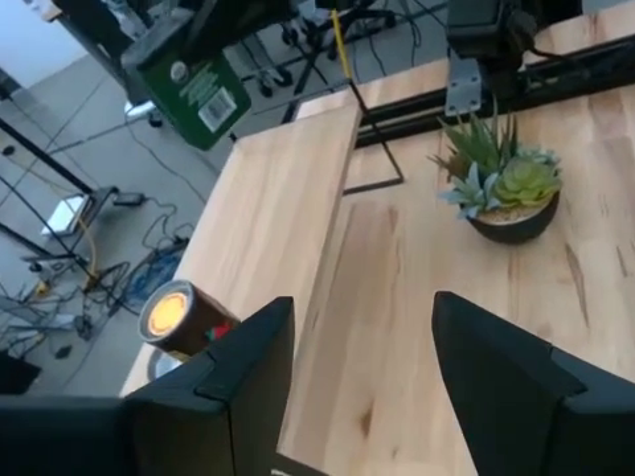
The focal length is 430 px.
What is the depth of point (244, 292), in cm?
42.0
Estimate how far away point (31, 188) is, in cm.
314.0
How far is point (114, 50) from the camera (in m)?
1.64
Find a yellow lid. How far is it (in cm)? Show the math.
Position in the image: (168, 312)
Edge pixels: (149, 330), (184, 296)
Span in the image = √((184 − 149)² + (330 − 296)²) = 49 px
Real span ≈ 3.3 cm
Depth = focal length × real span / span in the image = 430 × 3.3 / 49 = 29.0 cm
